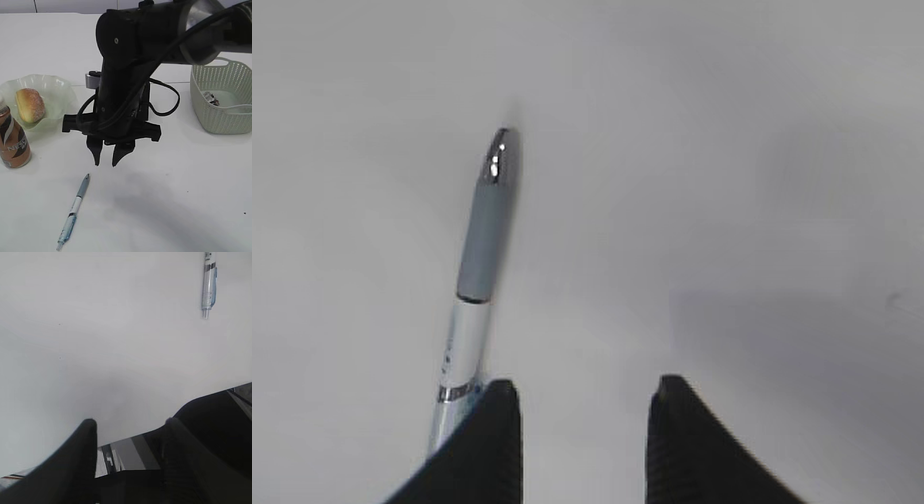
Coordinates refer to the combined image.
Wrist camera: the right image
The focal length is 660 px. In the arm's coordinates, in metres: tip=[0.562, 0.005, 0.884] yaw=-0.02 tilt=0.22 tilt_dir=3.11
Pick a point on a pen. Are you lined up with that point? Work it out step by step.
Pen: pixel (480, 250)
Where the gripper would land: (637, 221)
Error right in the picture ~ -0.048 m
Error up in the picture ~ -0.010 m
Picture right, in the arm's axes = (cos(yaw), sin(yaw)) = (cos(-0.02), sin(-0.02)) = (1.000, -0.020)
Picture up, in the arm's axes = (-sin(yaw), cos(yaw)) = (0.020, 1.000)
Move = error right * picture right + error up * picture up = -0.048 * (1.000, -0.020) + (-0.010) * (0.020, 1.000) = (-0.048, -0.009) m
New position = tip + move = (0.562, 0.005) + (-0.048, -0.009) = (0.514, -0.004) m
Length of the move = sqrt((-0.048)**2 + (-0.009)**2) = 0.049 m
Lined up (within 0.02 m)? 0.049 >= 0.02, so no
